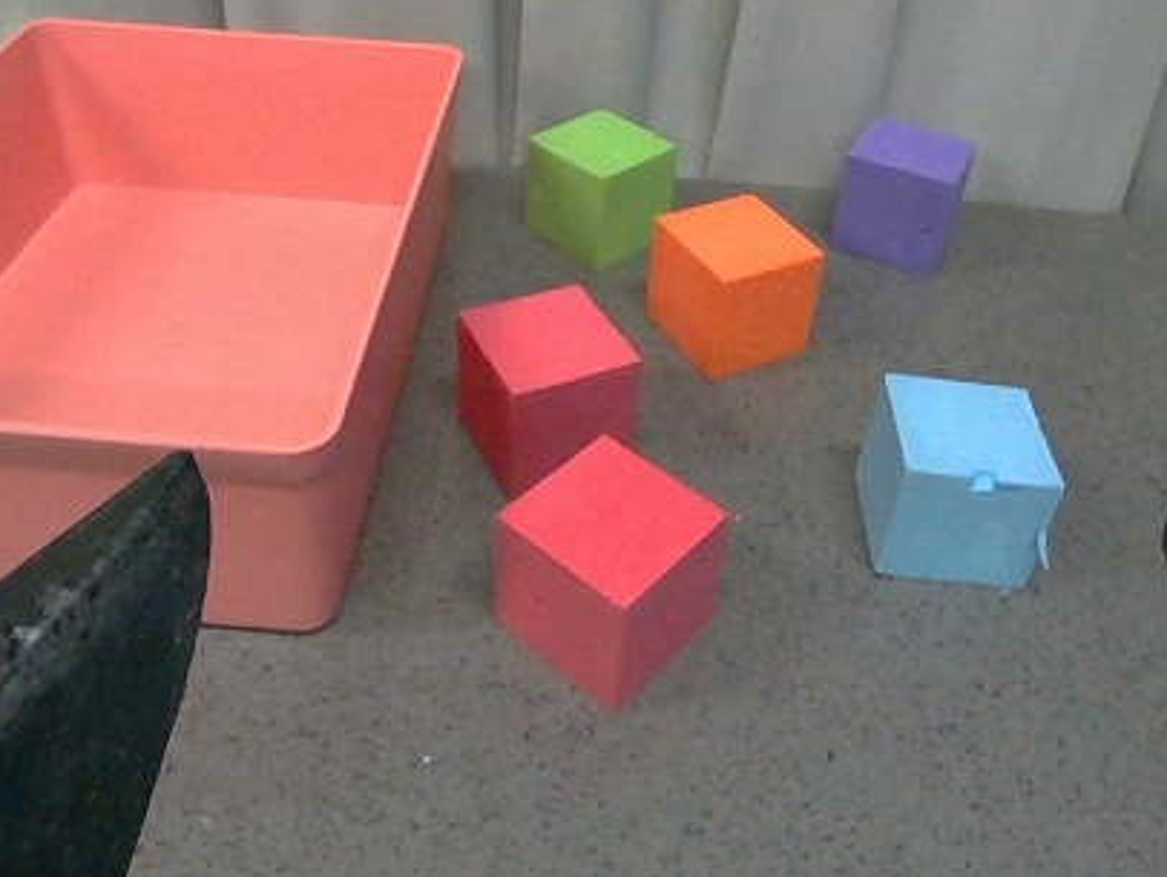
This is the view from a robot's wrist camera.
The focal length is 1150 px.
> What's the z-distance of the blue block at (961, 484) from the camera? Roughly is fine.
It's about 43 centimetres away.
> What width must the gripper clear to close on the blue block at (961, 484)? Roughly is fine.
8 centimetres or so.
